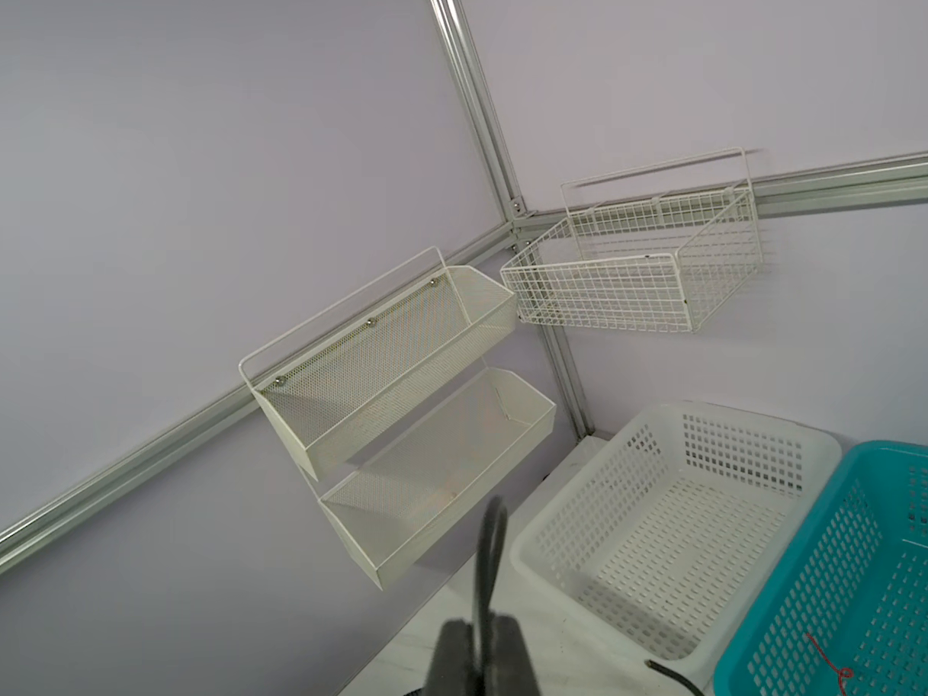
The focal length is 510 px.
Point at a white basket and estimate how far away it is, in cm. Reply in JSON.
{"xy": [638, 240], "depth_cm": 69.9}
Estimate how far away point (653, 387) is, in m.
0.835
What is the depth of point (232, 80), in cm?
60.7
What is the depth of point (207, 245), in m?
0.607
